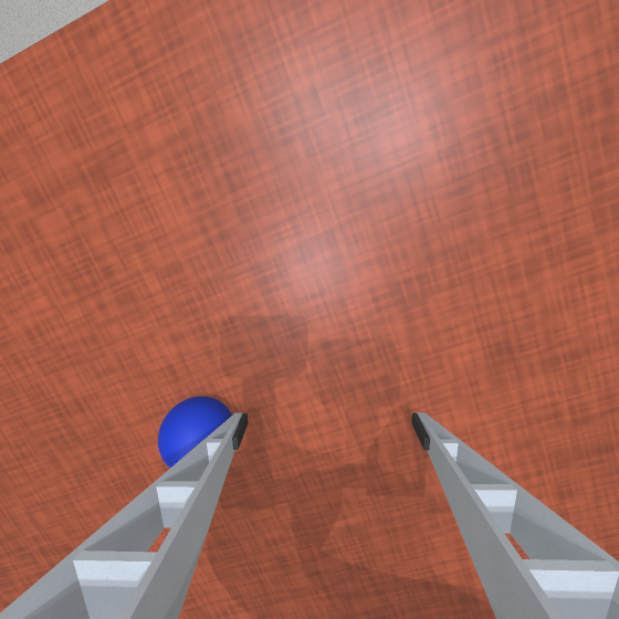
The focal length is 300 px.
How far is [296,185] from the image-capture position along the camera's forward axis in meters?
0.119

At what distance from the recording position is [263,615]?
171mm

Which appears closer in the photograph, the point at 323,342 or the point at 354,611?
the point at 323,342

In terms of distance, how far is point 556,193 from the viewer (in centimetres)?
11.4

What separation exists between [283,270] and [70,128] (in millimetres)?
101

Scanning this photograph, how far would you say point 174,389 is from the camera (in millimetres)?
143

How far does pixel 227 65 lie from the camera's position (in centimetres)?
11.2

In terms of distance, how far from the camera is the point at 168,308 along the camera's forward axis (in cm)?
13.4

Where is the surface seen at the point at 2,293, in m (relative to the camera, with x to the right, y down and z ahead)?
(-0.140, -0.007, 0.138)

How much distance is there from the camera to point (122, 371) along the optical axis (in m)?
0.143

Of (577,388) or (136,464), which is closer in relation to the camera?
(577,388)

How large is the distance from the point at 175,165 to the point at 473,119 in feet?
0.374

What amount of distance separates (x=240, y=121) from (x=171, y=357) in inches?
4.08

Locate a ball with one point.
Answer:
(189, 426)

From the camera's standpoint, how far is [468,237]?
0.119 m

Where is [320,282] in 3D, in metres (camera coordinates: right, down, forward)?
(0.004, -0.011, 0.127)

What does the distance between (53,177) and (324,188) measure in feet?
0.366
